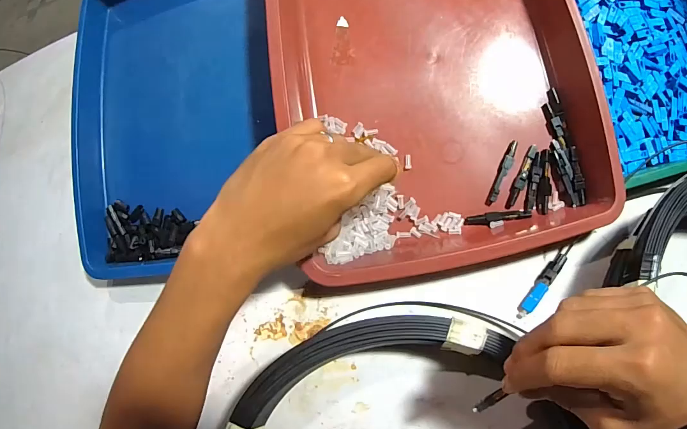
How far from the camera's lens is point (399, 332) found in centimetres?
25.6

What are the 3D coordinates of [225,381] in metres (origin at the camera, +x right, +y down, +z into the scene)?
(-0.100, 0.141, 0.299)

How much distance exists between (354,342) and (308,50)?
0.245m

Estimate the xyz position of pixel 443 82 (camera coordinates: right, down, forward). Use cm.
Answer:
(8.7, -11.4, 32.3)

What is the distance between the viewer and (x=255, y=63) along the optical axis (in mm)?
336

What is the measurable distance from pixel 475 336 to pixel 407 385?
7.3 cm

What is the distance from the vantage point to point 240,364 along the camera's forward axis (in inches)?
11.93

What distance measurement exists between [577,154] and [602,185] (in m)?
0.038

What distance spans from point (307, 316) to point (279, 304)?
2.6cm

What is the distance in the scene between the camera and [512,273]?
30.0 cm

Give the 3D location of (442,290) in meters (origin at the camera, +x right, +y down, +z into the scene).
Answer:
(0.077, 0.062, 0.305)

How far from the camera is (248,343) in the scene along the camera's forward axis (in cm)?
30.9

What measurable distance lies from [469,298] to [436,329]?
2.36 inches

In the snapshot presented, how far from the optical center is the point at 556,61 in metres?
0.298

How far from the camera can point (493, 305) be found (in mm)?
292

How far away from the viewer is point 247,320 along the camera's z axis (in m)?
0.317

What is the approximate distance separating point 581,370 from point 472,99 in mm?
250

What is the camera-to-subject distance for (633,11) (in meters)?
0.287
